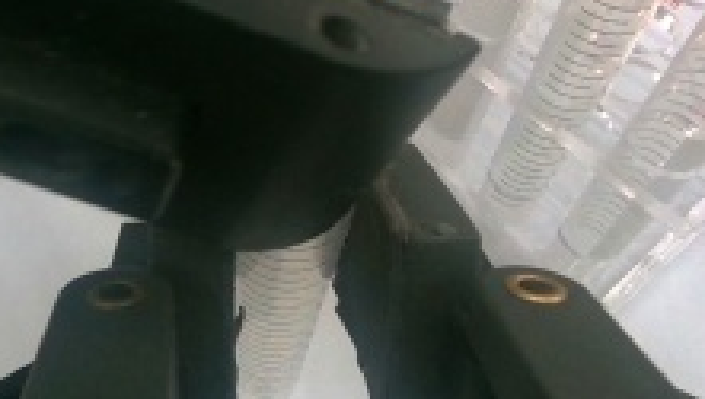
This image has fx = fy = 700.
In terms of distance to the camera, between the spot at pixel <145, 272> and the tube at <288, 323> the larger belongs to the tube at <288, 323>.
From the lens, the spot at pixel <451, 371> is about ten centimetres away.
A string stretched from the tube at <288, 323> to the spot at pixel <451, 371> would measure three centimetres.
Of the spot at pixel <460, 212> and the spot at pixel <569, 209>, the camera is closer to the spot at pixel <460, 212>.
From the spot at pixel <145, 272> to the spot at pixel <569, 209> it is twelve centimetres.
